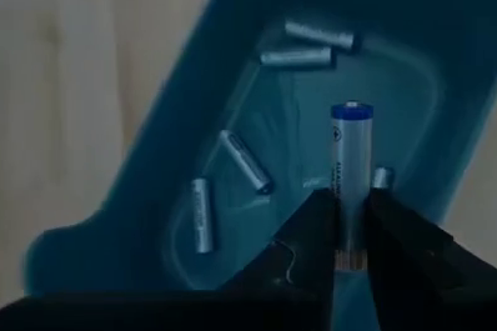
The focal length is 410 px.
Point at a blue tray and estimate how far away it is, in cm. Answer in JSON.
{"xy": [174, 165], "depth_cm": 23.2}
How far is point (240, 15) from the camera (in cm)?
23.3
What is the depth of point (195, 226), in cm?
23.9
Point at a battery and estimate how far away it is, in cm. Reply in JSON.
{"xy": [350, 165], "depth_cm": 9.8}
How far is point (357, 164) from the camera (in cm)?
9.8
